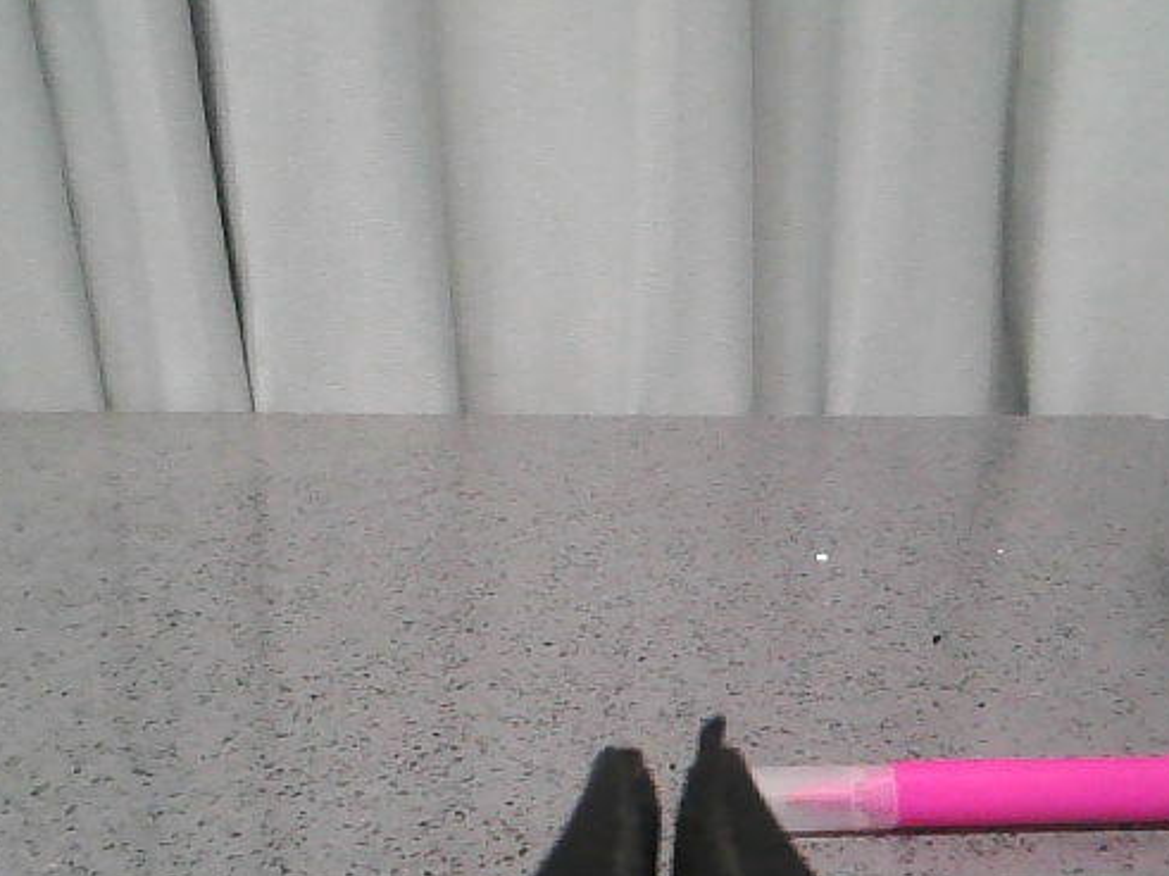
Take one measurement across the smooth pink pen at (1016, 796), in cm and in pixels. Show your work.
Physical span ≈ 1.6 cm
Edges: (1015, 757), (1017, 826)
Apparent span = √((1017 − 1015)² + (826 − 757)²) = 69 px
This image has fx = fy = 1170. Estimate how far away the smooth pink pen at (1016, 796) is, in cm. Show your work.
Depth = focal length × physical span / apparent span = 1170 × 1.6 / 69 = 27.1 cm
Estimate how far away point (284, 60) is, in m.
0.550
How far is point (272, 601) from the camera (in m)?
0.400
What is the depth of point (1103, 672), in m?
0.365
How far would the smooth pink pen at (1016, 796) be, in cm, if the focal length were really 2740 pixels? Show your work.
Depth = focal length × physical span / apparent span = 2740 × 1.6 / 69 = 63.5 cm
